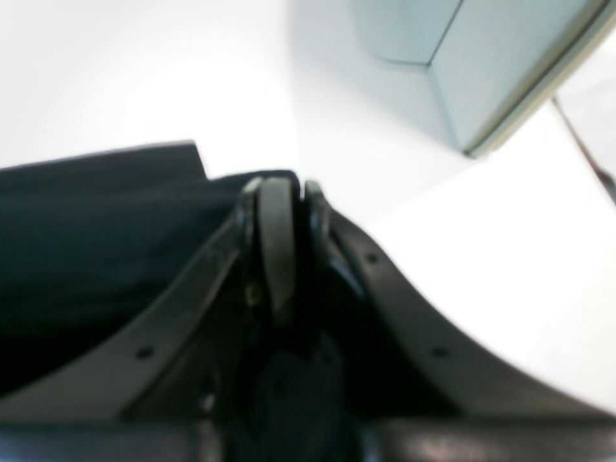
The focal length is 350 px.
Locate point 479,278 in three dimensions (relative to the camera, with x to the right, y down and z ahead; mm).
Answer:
(106, 30, 223)

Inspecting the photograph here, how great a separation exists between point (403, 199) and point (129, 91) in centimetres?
21.0

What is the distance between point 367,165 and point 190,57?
167 millimetres

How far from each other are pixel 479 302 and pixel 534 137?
171mm

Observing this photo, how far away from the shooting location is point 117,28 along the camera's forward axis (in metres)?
0.280

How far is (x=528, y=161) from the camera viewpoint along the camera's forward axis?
28.4cm

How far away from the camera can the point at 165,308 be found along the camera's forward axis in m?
0.069

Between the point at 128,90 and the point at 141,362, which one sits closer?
the point at 141,362

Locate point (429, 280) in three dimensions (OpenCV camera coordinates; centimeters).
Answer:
(7.4, 3.0, 21.6)

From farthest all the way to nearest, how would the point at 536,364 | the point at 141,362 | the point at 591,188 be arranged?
the point at 591,188 → the point at 536,364 → the point at 141,362

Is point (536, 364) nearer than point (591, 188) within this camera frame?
Yes

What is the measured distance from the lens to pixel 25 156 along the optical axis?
0.209 meters

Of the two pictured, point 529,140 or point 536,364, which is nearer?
point 536,364

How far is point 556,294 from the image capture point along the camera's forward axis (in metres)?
0.228

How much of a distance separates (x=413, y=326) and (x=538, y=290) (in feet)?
0.684

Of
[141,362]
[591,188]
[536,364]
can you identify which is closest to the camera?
[141,362]

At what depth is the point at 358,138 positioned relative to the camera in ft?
0.870

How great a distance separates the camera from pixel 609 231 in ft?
0.861

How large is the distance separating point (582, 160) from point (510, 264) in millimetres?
138

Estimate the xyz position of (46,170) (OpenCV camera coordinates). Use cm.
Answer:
(-14.6, -3.4, 19.0)

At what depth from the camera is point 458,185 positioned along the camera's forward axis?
10.17 inches

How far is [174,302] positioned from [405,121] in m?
0.257

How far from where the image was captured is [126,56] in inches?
10.49
